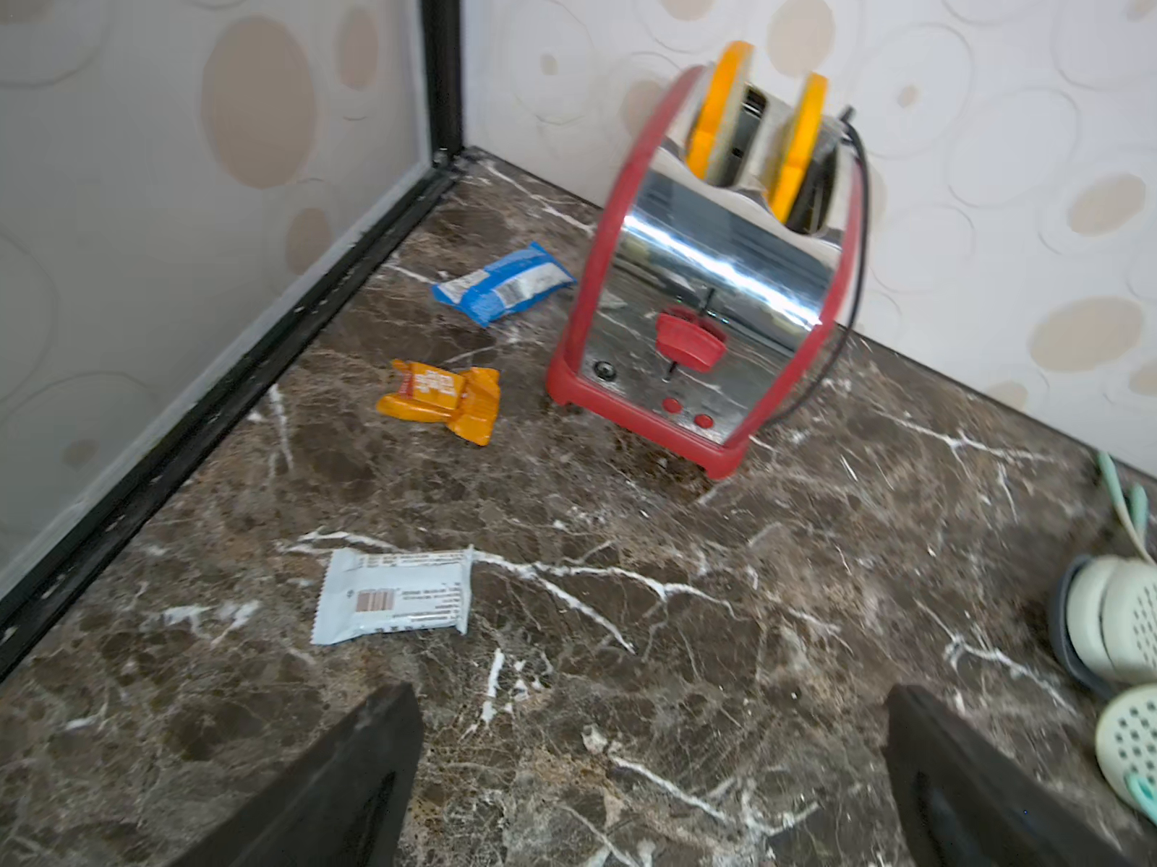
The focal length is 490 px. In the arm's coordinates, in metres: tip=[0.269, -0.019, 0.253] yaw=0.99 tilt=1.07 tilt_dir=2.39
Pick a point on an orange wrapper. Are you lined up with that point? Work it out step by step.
Orange wrapper: at (442, 397)
Going straight down, the gripper lands at: (527, 750)
Gap right in the image ≈ -0.093 m
Gap up in the image ≈ 0.213 m
Image right, in the arm's axes = (cos(yaw), sin(yaw)) = (cos(0.99), sin(0.99)) = (0.549, 0.836)
Image up, in the arm's axes = (-sin(yaw), cos(yaw)) = (-0.836, 0.549)
Move = gap right * image right + gap up * image up = -0.093 * (0.549, 0.836) + 0.213 * (-0.836, 0.549) = (-0.229, 0.039) m
New position = tip + move = (0.269, -0.019) + (-0.229, 0.039) = (0.040, 0.020) m
Length of the move = sqrt((-0.229)^2 + 0.039^2) = 0.232 m
Lined up (within 0.02 m)? 0.232 >= 0.02, so no
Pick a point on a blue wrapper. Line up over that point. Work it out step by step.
Blue wrapper: at (505, 283)
Going straight down, the gripper lands at: (527, 750)
Gap right in the image ≈ -0.066 m
Gap up in the image ≈ 0.336 m
Image right, in the arm's axes = (cos(yaw), sin(yaw)) = (cos(0.99), sin(0.99)) = (0.549, 0.836)
Image up, in the arm's axes = (-sin(yaw), cos(yaw)) = (-0.836, 0.549)
Move = gap right * image right + gap up * image up = -0.066 * (0.549, 0.836) + 0.336 * (-0.836, 0.549) = (-0.317, 0.129) m
New position = tip + move = (0.269, -0.019) + (-0.317, 0.129) = (-0.048, 0.110) m
Length of the move = sqrt((-0.317)^2 + 0.129^2) = 0.342 m
Lined up to begin with (within 0.02 m)? 0.342 >= 0.02, so no
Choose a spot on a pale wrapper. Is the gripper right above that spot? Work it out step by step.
Pale wrapper: at (393, 597)
Going straight down, the gripper lands at: (527, 750)
Gap right in the image ≈ -0.092 m
Gap up in the image ≈ 0.075 m
Image right, in the arm's axes = (cos(yaw), sin(yaw)) = (cos(0.99), sin(0.99)) = (0.549, 0.836)
Image up, in the arm's axes = (-sin(yaw), cos(yaw)) = (-0.836, 0.549)
Move = gap right * image right + gap up * image up = -0.092 * (0.549, 0.836) + 0.075 * (-0.836, 0.549) = (-0.113, -0.036) m
New position = tip + move = (0.269, -0.019) + (-0.113, -0.036) = (0.156, -0.055) m
Length of the move = sqrt((-0.113)^2 + (-0.036)^2) = 0.119 m
Lined up (within 0.02 m)? 0.119 >= 0.02, so no
